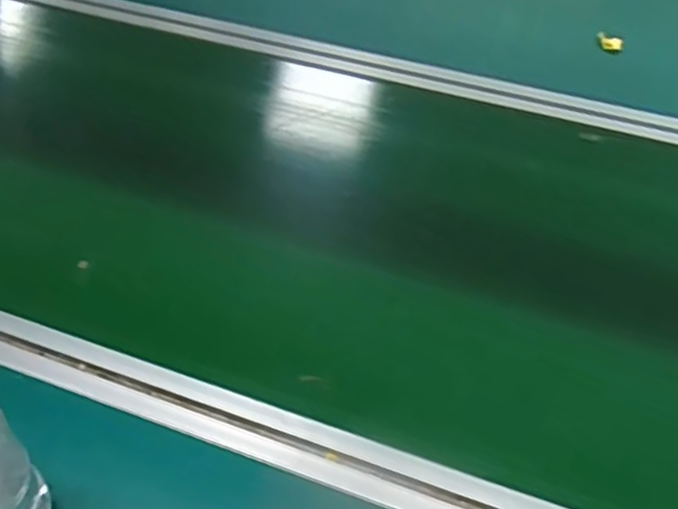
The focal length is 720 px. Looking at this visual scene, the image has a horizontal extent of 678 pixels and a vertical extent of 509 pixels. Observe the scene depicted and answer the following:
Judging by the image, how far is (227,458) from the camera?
456 millimetres

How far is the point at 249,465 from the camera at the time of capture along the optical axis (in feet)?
1.494

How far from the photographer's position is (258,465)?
1.498 feet

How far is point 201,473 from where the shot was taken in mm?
446

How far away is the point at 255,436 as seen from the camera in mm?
468

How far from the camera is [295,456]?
46.1 cm
